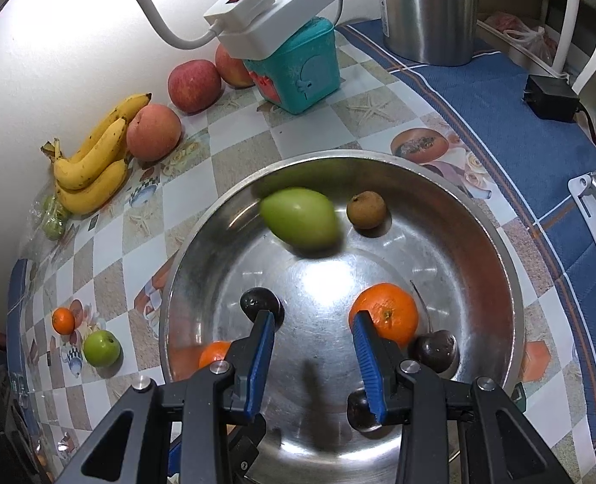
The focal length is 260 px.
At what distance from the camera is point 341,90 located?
249 mm

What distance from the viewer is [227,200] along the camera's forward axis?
0.615 ft

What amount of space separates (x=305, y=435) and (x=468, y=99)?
339 mm

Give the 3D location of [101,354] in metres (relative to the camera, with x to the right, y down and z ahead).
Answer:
(-0.190, 0.105, 0.182)

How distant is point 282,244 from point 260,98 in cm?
19.7

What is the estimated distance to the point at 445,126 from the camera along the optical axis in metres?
0.20

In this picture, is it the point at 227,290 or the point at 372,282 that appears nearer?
the point at 372,282

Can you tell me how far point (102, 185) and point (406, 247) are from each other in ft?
1.20

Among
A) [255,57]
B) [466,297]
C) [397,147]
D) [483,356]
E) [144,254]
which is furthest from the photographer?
[144,254]

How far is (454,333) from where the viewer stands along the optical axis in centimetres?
13.9

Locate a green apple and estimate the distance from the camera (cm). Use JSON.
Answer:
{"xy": [102, 348], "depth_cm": 18.2}

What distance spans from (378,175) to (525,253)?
5.07 inches

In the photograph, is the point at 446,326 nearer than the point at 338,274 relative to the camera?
Yes

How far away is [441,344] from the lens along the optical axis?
0.13m

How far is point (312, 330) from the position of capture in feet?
0.56

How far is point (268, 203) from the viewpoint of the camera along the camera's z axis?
0.594ft

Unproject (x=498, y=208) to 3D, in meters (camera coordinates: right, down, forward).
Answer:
(0.154, -0.027, 0.159)

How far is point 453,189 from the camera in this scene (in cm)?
14.3

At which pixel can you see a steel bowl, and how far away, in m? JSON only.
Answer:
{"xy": [168, 299], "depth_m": 0.172}
